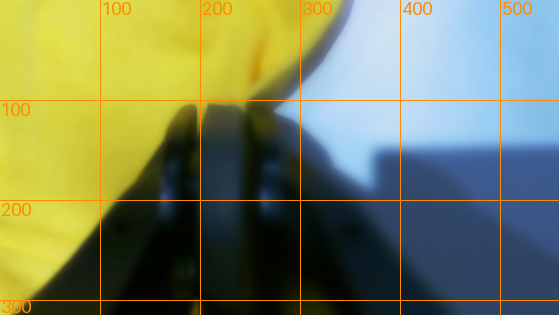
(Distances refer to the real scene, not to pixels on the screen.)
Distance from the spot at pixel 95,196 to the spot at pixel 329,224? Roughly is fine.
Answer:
about 8 centimeters
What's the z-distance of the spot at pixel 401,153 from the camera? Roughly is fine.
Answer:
about 12 centimeters
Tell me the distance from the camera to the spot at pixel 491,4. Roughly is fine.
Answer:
about 12 centimeters
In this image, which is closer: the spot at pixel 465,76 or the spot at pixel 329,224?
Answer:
the spot at pixel 329,224
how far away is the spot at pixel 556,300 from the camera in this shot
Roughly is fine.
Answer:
about 11 centimeters
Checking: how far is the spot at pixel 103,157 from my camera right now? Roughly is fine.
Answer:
about 14 centimeters
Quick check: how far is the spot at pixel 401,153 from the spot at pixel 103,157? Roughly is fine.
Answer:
about 8 centimeters
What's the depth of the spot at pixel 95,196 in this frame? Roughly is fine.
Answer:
about 14 centimeters
